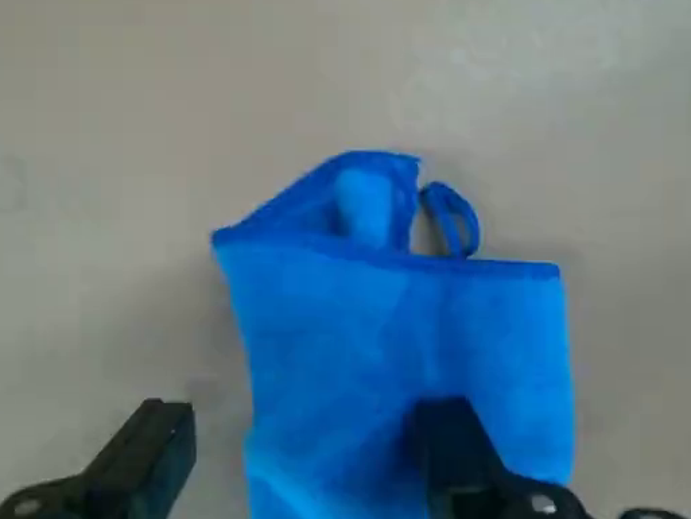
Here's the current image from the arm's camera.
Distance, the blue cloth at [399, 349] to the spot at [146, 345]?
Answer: 10.6 centimetres
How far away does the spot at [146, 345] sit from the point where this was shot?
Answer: 19.8 centimetres
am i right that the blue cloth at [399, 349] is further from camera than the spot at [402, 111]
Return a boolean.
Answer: false
